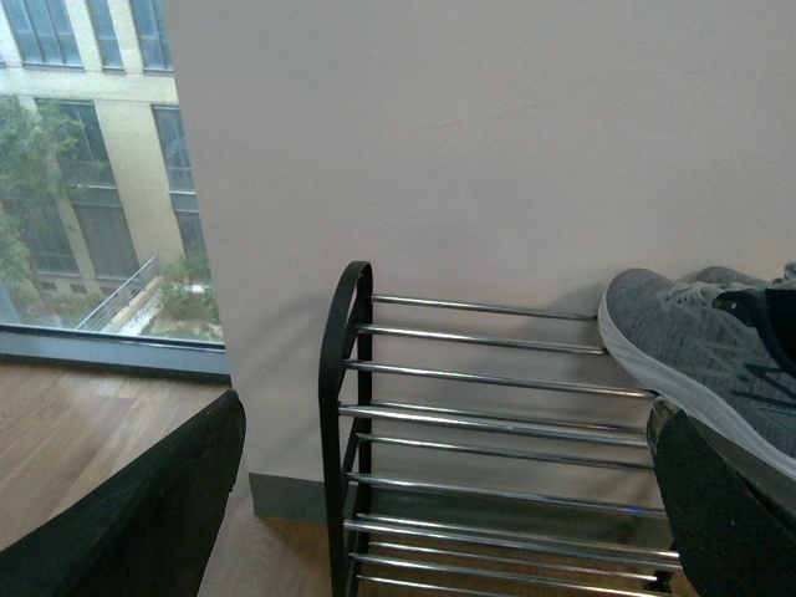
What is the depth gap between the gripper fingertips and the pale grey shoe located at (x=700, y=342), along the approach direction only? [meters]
0.218m or so.
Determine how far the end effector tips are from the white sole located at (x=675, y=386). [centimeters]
The gap is 32.2cm.
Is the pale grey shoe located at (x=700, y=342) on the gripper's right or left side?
That's right.
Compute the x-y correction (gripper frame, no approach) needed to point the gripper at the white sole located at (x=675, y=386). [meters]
You'd move 0.194m right and 0.160m down.
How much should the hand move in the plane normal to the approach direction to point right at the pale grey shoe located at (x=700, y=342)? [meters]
Move 0.212m right and 0.132m down.
